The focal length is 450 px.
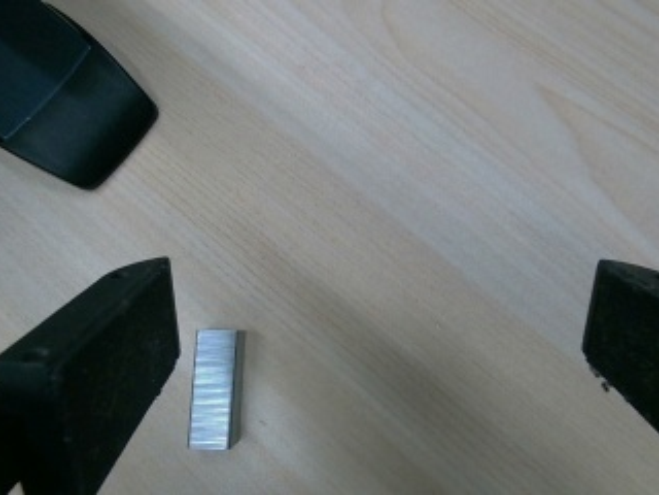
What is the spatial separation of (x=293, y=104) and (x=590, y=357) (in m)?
0.121

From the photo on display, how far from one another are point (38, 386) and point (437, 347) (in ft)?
0.361

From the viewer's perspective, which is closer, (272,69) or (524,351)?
(524,351)

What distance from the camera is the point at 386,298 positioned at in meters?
0.144

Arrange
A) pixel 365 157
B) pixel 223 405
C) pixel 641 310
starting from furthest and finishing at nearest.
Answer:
1. pixel 365 157
2. pixel 223 405
3. pixel 641 310

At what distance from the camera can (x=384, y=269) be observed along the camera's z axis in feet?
0.479

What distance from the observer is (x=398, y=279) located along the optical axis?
145mm

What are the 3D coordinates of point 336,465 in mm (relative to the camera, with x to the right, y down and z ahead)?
(2, 66, 135)

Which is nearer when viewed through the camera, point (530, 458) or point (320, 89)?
point (530, 458)

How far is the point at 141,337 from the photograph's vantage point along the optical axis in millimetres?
78

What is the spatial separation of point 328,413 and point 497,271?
7.0cm

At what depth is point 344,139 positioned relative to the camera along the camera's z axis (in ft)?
0.512

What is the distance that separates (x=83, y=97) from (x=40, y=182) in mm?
35

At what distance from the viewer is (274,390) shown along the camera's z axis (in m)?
0.141

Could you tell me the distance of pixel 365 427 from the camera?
0.137m

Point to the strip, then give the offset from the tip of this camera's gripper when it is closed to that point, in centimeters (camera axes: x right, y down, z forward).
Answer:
(217, 390), offset (-4.5, 3.6, 2.0)

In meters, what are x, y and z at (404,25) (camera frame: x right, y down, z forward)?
(0.028, -0.082, 0.163)

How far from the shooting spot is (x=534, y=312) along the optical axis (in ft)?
0.460
